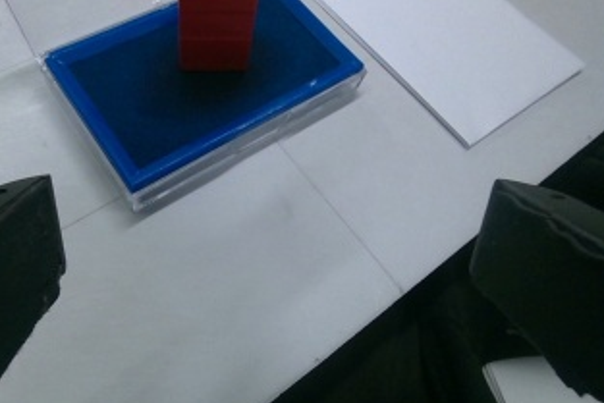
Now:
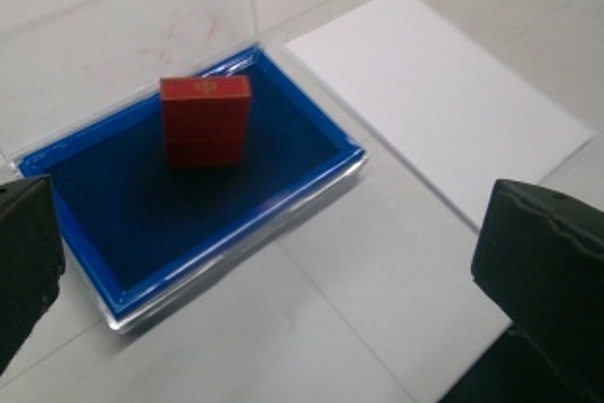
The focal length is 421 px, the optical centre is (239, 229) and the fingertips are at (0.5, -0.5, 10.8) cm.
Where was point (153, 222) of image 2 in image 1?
[166, 115]
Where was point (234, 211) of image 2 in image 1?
[239, 109]
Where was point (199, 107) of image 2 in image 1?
[212, 3]
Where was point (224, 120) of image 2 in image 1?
[234, 16]
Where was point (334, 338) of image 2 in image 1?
[326, 226]
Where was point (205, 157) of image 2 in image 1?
[215, 59]
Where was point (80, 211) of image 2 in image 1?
[100, 101]
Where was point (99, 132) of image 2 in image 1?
[118, 35]
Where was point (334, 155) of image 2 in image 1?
[335, 66]
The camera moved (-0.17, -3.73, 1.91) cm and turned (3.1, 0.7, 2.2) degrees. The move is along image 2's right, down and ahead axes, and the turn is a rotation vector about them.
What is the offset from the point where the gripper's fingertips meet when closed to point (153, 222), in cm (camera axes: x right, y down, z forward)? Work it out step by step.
Match in image 1: (166, 115)
Lens distortion: small
Corrected for the turn = (166, 115) rotated by (-3.1, -0.7, -2.2) degrees = (158, 142)
Parallax in y = 142 − 222 = -80 px
Pixels from centre = 142 − 229 = -87 px
Depth = (focal length × move down − pixels from centre × move ahead) ÷ parallax = (421 × (-3.73) − (-87) × 1.91) ÷ (-80) = (-1570.33 − (-166.17)) ÷ (-80) = -1404.16 ÷ (-80) = 17.6 cm
Right of the camera = (x − centre x) × depth ÷ focal length = (153 − 239) × 17.6 ÷ 421 = -3.6 cm
Down from the camera = (y − centre y) × depth ÷ focal length = (222 − 229) × 17.6 ÷ 421 = -0.3 cm
Offset = (right, down, depth) − fingertips = (-3.6, -0.3, 17.6) − (0.5, -0.5, 10.8) = (-4.1, 0.2, 6.8) cm
If I closed now, would that point be between the fingertips? no
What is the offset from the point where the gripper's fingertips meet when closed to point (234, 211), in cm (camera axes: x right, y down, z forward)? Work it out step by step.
Match in image 1: (239, 109)
Lens distortion: small
Corrected for the turn = (239, 109) rotated by (-3.1, -0.7, -2.2) degrees = (230, 133)
Parallax in y = 133 − 211 = -78 px
Pixels from centre = 133 − 229 = -96 px
Depth = (focal length × move down − pixels from centre × move ahead) ÷ parallax = (421 × (-3.73) − (-96) × 1.91) ÷ (-78) = (-1570.33 − (-183.36)) ÷ (-78) = -1386.97 ÷ (-78) = 17.8 cm
Right of the camera = (x − centre x) × depth ÷ focal length = (234 − 239) × 17.8 ÷ 421 = -0.2 cm
Down from the camera = (y − centre y) × depth ÷ focal length = (211 − 229) × 17.8 ÷ 421 = -0.8 cm
Offset = (right, down, depth) − fingertips = (-0.2, -0.8, 17.8) − (0.5, -0.5, 10.8) = (-0.7, -0.3, 7.0) cm
If I closed now, would that point be between the fingertips? no
